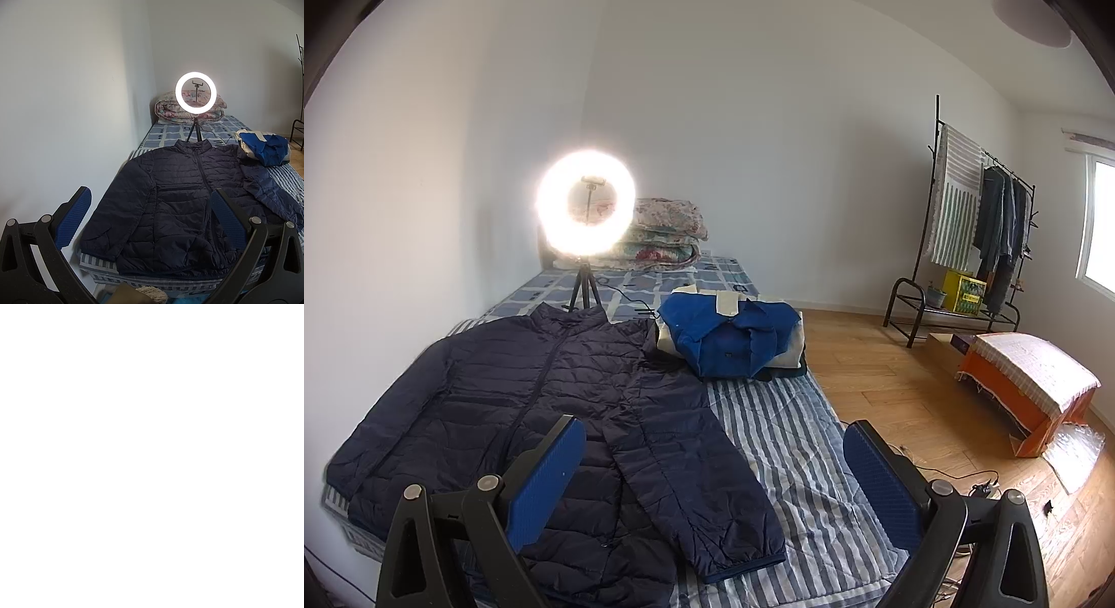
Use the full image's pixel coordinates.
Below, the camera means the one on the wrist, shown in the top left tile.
| the dark navy puffer jacket @ (172, 199) camera range (centimetres) | 49 |
| the spot at pixel (39, 82) distance from lens (centimetres) | 23 |
| depth to the spot at pixel (130, 212) (centimetres) | 45 |
| the spot at pixel (160, 123) camera range (centimetres) | 147 |
| Euclidean the dark navy puffer jacket @ (172, 199)–the spot at pixel (39, 82) (centimetres) | 53 |
| lens-to-spot at pixel (272, 168) distance (centimetres) | 55 |
| front-most of the spot at pixel (41, 92), the spot at pixel (52, 206) | spot at pixel (41, 92) |
| depth at the spot at pixel (199, 33) (centimetres) | 137 |
